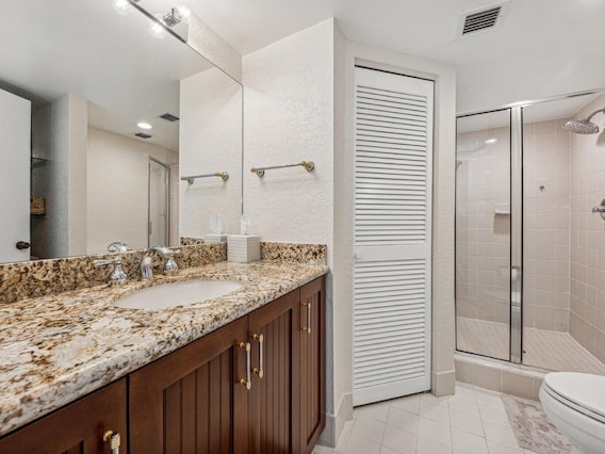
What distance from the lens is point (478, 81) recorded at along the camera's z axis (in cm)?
204

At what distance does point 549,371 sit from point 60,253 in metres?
2.73

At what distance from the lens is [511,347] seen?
6.76ft

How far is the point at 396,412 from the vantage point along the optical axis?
1.65 meters

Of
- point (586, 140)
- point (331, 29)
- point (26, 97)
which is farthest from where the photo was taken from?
point (586, 140)

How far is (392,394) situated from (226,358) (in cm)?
147

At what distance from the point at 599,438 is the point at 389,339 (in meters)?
0.87

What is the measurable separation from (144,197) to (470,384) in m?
2.35

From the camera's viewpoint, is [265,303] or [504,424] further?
[504,424]

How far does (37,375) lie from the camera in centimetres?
37

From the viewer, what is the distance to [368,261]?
5.52 ft

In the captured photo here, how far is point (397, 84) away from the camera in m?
1.73

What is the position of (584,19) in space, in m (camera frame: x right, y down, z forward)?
(1.41, -1.04, 1.46)

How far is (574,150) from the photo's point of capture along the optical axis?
7.51ft

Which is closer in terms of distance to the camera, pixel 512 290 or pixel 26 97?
pixel 26 97

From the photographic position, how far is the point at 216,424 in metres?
0.67

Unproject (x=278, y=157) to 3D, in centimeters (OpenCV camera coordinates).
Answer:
(-14, -39, 155)

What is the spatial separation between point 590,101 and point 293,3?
220 cm

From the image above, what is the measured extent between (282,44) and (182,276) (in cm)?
136

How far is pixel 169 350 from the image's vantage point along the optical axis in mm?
522

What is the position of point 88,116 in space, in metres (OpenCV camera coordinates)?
(-0.77, -0.40, 0.96)

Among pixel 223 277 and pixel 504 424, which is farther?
pixel 504 424

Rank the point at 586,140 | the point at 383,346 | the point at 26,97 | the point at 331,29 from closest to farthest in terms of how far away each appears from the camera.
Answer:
the point at 26,97, the point at 331,29, the point at 383,346, the point at 586,140
